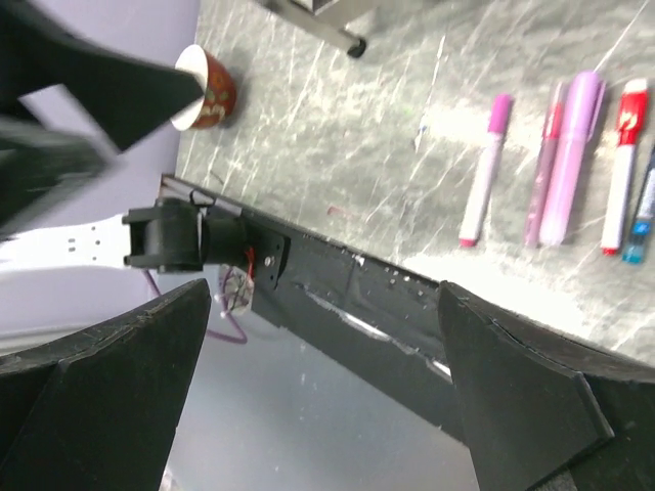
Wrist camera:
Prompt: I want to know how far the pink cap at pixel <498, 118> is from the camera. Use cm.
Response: 31.8cm

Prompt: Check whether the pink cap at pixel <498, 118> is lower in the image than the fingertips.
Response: No

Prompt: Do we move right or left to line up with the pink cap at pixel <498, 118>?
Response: Right

